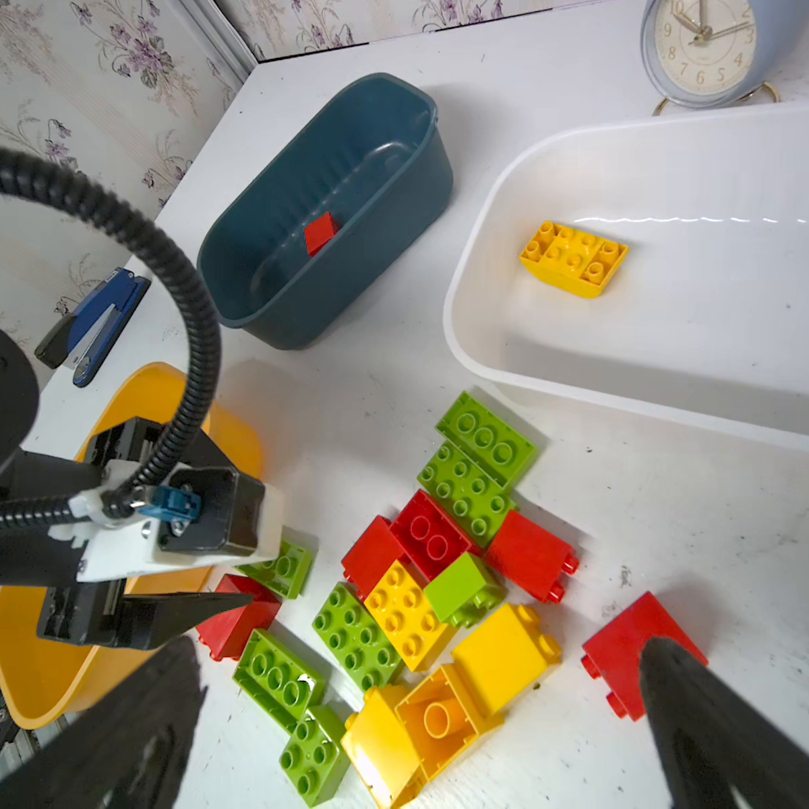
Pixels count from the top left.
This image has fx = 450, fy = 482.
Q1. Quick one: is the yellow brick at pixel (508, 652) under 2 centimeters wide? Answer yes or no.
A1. No

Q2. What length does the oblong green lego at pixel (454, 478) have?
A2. Probably 6.1 centimeters.

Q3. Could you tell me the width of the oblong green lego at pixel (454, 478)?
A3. It's about 3.4 centimeters across.

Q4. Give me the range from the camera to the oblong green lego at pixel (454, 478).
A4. That's 28.8 centimeters.

